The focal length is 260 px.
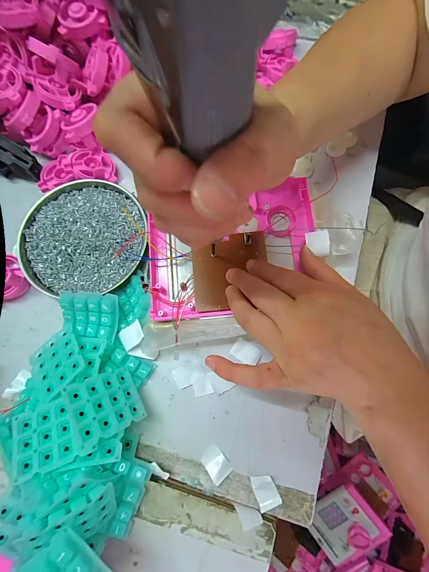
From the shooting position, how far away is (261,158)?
100 mm

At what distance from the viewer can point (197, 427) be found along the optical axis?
0.822 feet

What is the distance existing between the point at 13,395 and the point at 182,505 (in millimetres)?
196

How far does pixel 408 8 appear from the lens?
209 mm

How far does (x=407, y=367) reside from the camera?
0.563 ft

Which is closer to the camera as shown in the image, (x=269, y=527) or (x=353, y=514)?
(x=269, y=527)

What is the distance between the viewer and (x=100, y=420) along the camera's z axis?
0.686 feet

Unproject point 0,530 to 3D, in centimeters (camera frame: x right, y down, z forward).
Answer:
(-16.5, 18.8, 19.7)

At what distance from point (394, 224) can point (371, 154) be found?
0.329 feet

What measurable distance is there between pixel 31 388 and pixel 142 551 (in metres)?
0.173

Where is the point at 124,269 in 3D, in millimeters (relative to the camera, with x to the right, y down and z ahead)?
(-100, -17, 287)

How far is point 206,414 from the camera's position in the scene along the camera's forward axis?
0.253 m

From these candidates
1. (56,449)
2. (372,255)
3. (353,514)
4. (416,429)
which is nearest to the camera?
(416,429)

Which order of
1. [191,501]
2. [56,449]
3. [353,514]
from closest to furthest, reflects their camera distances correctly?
[56,449], [191,501], [353,514]

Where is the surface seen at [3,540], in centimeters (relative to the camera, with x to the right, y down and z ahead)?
(-15.8, 19.1, 19.2)

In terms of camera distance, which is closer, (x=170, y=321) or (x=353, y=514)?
(x=170, y=321)

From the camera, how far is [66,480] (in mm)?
197

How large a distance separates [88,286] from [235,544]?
27.7 centimetres

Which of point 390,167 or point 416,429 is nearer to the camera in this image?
point 416,429

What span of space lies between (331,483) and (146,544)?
61.4 cm

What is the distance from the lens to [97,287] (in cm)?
27.9

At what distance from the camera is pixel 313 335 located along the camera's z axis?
0.171 meters

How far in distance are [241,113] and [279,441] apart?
264 mm
